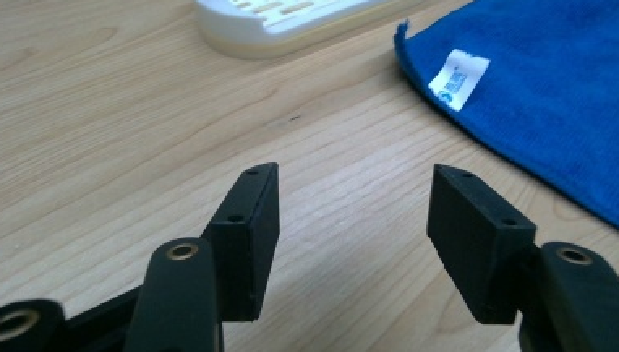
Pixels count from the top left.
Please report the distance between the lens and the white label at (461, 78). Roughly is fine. 178 mm
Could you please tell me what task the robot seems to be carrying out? Unclear; the open gripper holds nothing
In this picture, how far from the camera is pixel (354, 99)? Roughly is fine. 181 mm
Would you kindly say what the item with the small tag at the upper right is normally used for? Wiping or drying surfaces
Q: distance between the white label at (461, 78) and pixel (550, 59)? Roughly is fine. 73 mm
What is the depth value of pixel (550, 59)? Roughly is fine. 203 mm
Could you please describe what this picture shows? An open black gripper is over a light wood-grain surface, with a blue cloth bearing a white label at the upper right and part of a white slotted object with a cream base at the top.
